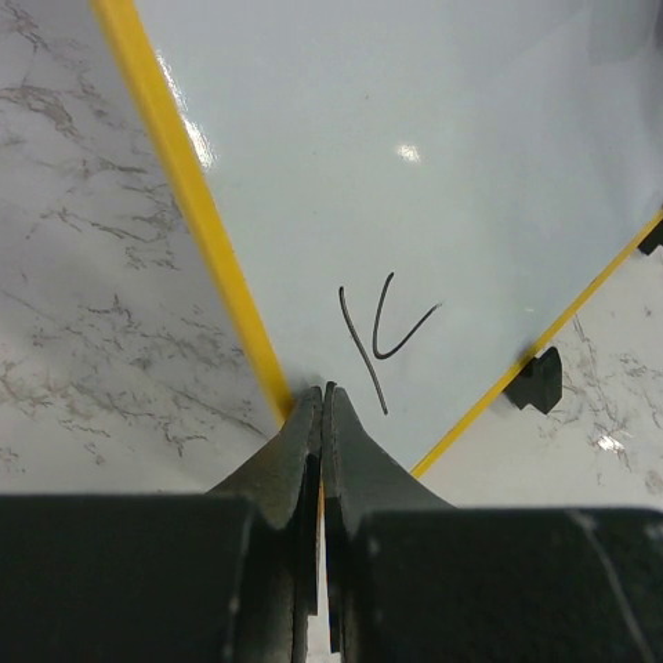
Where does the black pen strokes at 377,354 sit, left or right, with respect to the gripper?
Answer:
right
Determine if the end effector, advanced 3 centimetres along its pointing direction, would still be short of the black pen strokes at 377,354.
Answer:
no
